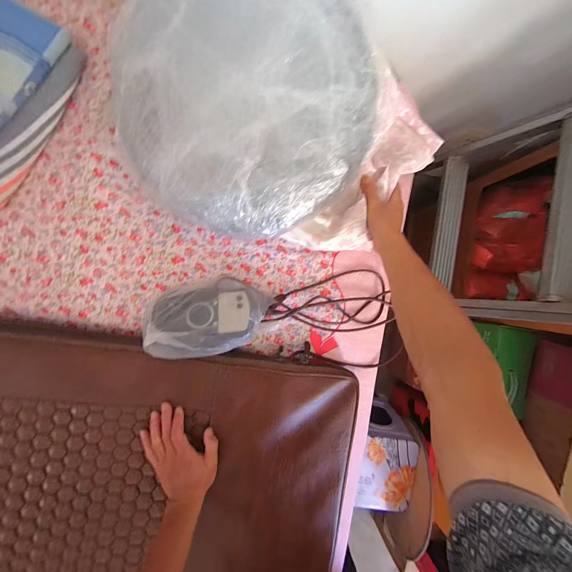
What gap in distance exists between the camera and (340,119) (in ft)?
1.228

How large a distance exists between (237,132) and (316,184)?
135 mm

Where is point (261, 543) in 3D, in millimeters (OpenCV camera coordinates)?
(-47, 485, 475)

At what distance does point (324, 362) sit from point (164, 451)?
0.349 meters

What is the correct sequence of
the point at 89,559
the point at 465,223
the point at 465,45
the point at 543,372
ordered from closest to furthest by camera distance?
1. the point at 89,559
2. the point at 465,45
3. the point at 543,372
4. the point at 465,223

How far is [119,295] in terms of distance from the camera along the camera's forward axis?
496mm

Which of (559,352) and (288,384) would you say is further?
(559,352)

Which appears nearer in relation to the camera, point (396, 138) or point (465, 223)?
point (396, 138)

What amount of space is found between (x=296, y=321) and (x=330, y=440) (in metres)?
0.246

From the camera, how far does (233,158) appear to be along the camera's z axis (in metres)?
0.368

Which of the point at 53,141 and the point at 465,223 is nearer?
the point at 53,141

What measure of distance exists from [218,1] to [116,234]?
1.338ft

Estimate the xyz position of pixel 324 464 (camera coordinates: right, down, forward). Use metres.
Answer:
(0.078, 0.356, 0.504)

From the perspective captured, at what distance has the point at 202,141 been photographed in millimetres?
367

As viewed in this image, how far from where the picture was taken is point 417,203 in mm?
1066

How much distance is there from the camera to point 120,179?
501mm

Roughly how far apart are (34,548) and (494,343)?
1.102 m

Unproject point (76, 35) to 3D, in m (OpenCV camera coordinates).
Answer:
(-0.394, -0.471, 0.475)

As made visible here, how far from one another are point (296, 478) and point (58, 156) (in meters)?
0.780

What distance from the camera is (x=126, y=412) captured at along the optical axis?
474 mm

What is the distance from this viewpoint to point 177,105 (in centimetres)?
36.5

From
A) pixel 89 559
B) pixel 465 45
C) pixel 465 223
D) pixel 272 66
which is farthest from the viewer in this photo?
pixel 465 223

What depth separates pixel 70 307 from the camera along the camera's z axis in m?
0.483
